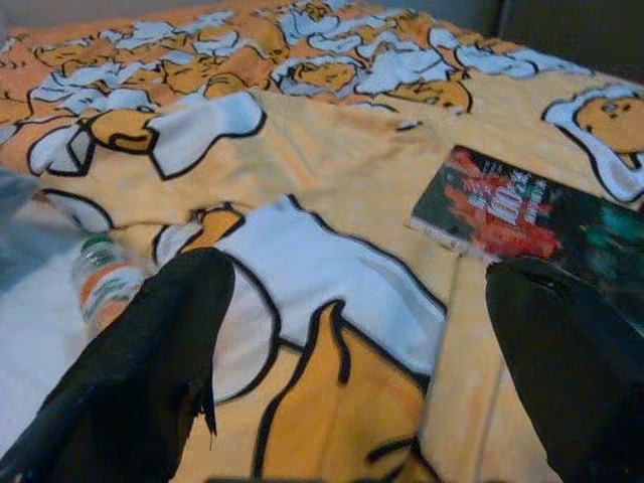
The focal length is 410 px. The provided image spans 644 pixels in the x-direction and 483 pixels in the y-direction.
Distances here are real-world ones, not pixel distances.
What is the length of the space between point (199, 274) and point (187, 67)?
2.482 feet

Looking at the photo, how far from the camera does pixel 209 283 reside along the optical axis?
0.285 feet

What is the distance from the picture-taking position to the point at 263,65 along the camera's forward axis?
2.312 feet

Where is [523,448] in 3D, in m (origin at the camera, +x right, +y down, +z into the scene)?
(0.102, 0.105, 0.212)

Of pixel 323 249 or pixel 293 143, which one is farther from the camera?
pixel 293 143

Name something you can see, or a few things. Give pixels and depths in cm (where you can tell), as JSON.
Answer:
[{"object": "small clear plastic bottle", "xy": [100, 279]}, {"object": "book", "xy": [529, 213], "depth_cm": 33.5}]

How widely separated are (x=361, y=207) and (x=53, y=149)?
0.302m

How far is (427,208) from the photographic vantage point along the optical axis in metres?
0.321

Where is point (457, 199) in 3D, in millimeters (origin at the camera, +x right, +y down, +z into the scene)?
(107, -36, 333)

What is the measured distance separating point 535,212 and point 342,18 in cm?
76.0

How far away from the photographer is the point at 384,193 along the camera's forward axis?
1.107 ft

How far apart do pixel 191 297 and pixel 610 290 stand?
1.004 feet

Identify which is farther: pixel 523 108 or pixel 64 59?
pixel 64 59

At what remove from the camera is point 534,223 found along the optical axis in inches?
12.84

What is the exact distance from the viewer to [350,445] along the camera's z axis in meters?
0.206

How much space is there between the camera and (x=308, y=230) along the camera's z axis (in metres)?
0.286

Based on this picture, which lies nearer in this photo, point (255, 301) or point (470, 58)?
point (255, 301)

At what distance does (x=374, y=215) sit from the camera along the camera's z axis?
0.311m
